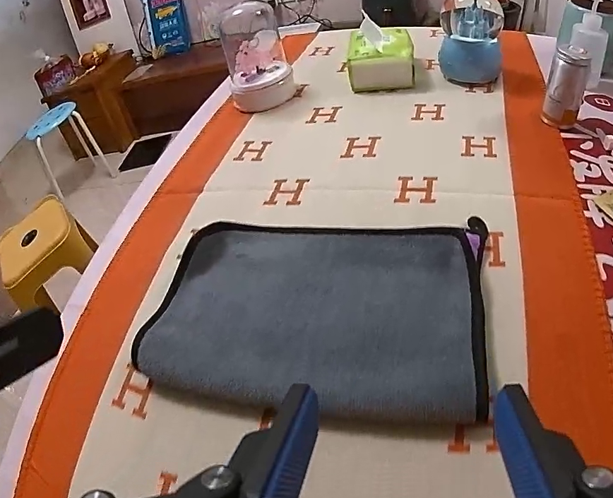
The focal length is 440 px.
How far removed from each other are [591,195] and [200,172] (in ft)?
1.624

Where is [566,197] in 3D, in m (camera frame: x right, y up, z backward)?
(0.282, 0.062, -0.411)

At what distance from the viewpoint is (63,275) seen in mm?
1699

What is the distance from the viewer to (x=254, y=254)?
43.2cm

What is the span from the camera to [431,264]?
0.370 metres

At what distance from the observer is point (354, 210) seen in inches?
18.16

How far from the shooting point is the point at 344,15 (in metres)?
1.993

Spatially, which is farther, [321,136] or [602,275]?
[321,136]

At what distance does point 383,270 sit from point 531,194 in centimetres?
19.7

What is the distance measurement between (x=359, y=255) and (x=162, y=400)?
22.5 cm

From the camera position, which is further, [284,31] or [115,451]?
[284,31]

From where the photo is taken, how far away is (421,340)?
319 millimetres

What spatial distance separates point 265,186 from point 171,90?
74.83 inches

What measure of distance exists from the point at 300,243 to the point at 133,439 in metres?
0.245

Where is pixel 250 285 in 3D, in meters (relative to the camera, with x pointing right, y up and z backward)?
(-0.053, -0.033, -0.403)

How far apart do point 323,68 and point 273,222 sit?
15.98 inches

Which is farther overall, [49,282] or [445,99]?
[49,282]

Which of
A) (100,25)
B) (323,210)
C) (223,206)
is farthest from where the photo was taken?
(100,25)

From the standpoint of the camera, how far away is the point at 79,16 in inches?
85.70

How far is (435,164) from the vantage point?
1.597 ft

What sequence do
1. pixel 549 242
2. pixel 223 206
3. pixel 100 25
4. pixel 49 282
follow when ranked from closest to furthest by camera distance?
pixel 549 242
pixel 223 206
pixel 49 282
pixel 100 25

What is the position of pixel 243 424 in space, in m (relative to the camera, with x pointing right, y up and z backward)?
(-0.055, -0.136, -0.322)

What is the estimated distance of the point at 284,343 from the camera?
1.139 feet
